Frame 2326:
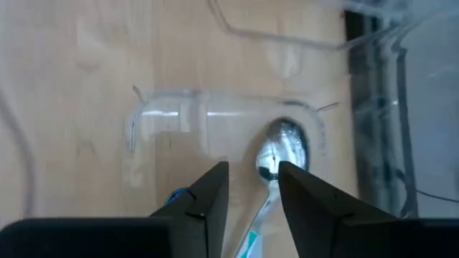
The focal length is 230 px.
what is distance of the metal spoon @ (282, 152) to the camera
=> It's 17.3 cm away.
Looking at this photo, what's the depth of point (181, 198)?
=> Roughly 6.9 cm.
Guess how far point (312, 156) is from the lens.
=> Depth: 18.0 cm.
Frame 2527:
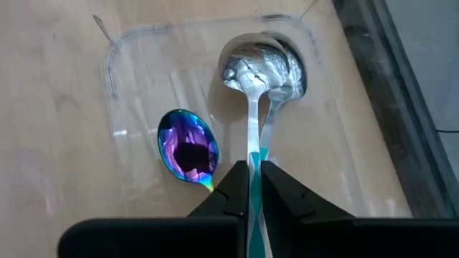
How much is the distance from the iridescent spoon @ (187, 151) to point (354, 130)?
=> The distance is about 12.3 cm.
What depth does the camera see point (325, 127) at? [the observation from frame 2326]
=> About 18.6 cm from the camera.
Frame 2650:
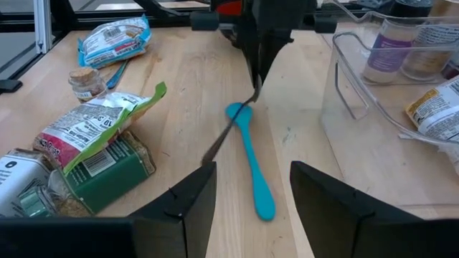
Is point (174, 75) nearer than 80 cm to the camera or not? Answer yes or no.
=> yes
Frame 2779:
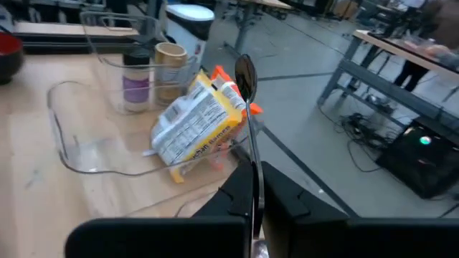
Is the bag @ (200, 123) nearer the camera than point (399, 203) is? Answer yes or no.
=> yes
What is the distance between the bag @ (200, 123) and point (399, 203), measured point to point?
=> I get 194.9 cm.
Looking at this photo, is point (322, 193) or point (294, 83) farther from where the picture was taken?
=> Point (294, 83) is farther.
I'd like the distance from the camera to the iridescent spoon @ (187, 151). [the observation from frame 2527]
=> Maybe 12.4 cm.
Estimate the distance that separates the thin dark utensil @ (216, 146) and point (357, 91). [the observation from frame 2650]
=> My estimate is 16.2 cm.
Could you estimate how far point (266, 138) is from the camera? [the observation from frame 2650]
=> Roughly 29.1 cm from the viewpoint.
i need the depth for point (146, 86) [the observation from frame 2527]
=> Its depth is about 14.4 cm.
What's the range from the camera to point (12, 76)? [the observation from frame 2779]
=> Looks like 43.8 cm.
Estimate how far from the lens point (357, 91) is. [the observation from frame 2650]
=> Maybe 20.2 cm.
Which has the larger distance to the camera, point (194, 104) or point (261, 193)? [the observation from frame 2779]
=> I think point (194, 104).
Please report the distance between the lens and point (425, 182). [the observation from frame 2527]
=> It's 16.6 cm away.
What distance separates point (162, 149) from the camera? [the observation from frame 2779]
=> I'd say 34.6 cm.
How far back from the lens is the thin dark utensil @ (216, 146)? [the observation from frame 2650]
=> Looks like 28.5 cm.
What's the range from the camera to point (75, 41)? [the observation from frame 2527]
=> 14.0 cm from the camera.
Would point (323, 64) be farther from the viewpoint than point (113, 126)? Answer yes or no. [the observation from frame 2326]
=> yes
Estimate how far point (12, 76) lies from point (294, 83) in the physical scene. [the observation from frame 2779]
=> Looks like 284.3 cm.
